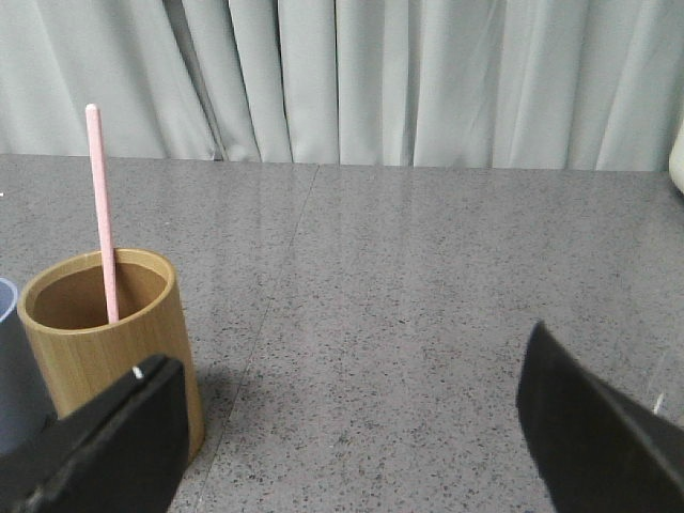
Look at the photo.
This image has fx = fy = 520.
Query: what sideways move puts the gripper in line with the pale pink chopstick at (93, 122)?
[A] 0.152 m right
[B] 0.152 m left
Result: [B]
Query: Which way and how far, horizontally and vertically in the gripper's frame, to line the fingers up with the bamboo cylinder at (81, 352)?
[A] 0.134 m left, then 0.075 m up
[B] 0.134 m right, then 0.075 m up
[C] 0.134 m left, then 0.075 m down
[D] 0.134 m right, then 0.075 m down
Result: [C]
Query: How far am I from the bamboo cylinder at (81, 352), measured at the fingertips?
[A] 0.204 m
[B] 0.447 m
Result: [A]
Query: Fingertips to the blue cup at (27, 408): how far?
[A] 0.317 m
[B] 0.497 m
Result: [A]
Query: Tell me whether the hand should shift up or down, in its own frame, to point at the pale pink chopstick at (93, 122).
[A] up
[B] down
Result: [A]
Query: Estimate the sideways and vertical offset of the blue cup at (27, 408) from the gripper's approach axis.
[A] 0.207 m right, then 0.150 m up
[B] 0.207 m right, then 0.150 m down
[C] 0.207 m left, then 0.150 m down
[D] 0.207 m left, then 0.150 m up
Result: [C]
